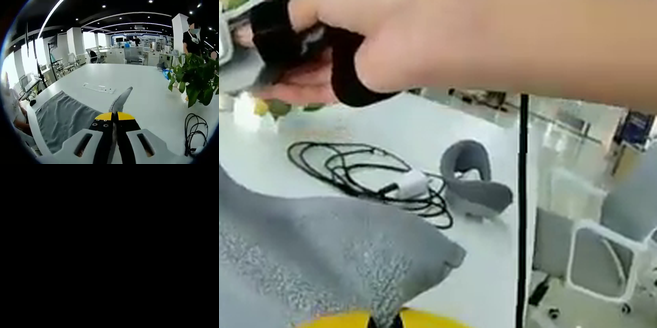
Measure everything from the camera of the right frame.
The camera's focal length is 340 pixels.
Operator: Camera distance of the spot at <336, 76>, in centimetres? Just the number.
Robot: 18
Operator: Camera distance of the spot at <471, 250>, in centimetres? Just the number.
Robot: 47
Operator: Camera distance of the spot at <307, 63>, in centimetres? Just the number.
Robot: 19
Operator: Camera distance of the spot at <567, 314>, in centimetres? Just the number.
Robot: 162
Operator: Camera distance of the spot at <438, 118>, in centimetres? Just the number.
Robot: 131
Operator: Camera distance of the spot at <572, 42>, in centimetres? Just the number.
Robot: 12
